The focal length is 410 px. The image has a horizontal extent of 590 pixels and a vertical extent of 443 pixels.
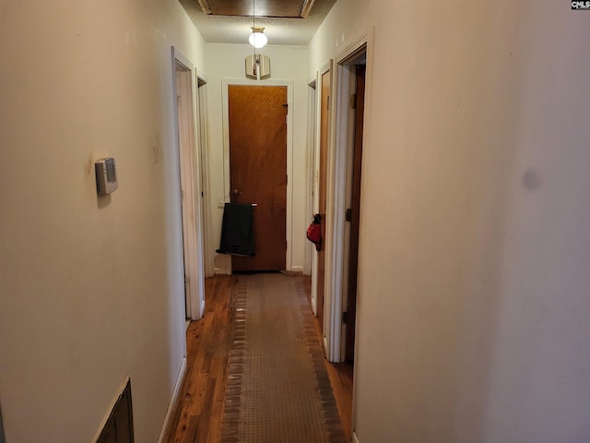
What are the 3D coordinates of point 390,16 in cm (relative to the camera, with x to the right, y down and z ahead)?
(35, -75, 152)

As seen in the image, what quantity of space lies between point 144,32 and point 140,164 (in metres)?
0.59

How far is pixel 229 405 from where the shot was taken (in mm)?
2477

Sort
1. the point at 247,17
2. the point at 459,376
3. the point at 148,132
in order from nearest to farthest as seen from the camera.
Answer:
the point at 459,376, the point at 148,132, the point at 247,17

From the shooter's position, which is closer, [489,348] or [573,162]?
[573,162]

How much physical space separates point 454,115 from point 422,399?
2.80 feet

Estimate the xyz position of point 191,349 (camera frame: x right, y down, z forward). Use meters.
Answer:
(-0.78, 0.96, 3.10)

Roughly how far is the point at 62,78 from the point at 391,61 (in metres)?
1.08

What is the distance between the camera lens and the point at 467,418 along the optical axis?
1006 millimetres

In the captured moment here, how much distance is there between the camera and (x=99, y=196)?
1249 mm

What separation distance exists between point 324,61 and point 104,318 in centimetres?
248

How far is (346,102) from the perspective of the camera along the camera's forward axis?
2.54m

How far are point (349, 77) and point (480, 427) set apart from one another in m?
2.07

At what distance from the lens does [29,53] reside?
2.87 ft

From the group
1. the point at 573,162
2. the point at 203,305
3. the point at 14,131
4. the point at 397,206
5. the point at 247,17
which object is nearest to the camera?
the point at 573,162

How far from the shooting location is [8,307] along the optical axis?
79cm

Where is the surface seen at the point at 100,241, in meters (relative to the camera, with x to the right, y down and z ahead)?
(-0.60, 0.06, 1.26)

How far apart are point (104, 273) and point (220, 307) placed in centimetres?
258

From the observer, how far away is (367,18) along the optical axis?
1838 millimetres

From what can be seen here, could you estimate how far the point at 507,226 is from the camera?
0.84m

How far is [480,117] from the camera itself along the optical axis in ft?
3.02

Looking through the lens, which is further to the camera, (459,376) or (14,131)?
(459,376)

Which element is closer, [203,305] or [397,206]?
[397,206]
